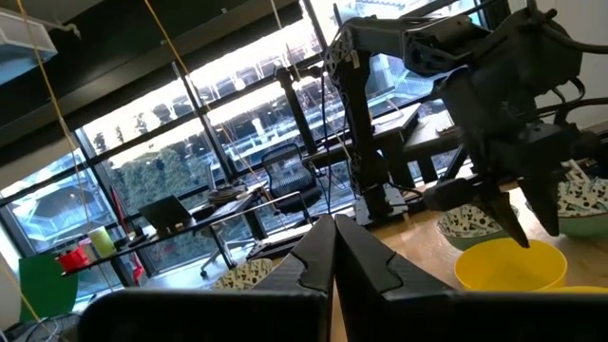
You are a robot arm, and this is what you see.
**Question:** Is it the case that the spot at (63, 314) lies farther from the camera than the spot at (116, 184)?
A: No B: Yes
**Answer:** A

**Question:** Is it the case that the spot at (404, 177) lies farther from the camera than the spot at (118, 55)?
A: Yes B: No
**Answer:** B

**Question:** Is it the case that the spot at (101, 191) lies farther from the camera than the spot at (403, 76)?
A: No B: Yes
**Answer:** B

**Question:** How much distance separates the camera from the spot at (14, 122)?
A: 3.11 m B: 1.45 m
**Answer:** A

